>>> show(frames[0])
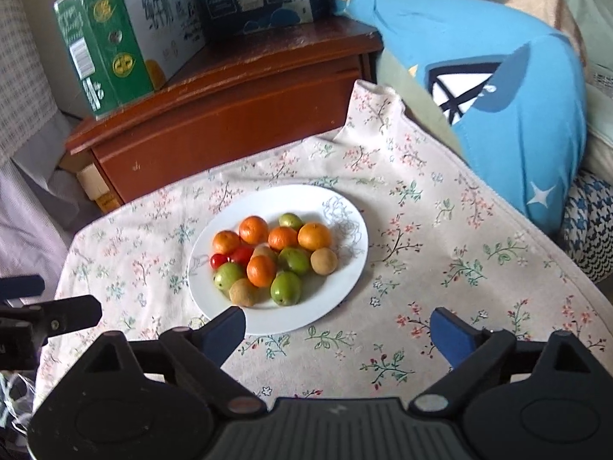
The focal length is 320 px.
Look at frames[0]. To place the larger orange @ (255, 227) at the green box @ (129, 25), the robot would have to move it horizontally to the left in the image.
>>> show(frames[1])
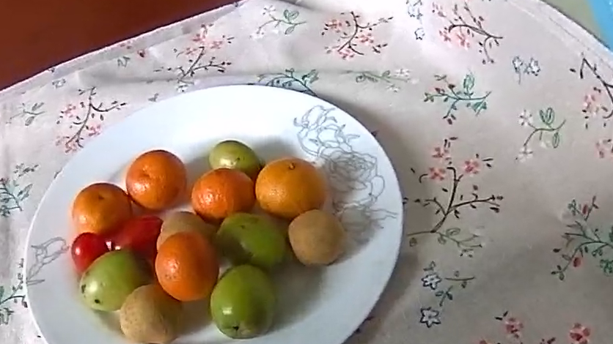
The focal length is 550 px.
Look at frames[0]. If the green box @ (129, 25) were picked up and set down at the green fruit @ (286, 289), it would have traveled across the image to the right.
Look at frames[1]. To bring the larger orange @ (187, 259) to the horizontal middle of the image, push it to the right.
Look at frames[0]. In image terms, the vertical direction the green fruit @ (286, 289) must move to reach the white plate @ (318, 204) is up.
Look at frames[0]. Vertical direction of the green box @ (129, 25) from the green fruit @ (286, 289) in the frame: up
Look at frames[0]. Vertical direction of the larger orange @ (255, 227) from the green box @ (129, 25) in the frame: down
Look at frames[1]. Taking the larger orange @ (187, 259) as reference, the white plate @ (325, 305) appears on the right side in the photo.
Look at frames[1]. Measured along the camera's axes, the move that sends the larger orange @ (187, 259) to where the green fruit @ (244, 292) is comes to 2.5cm right, 1.4cm down and 0.1cm back.
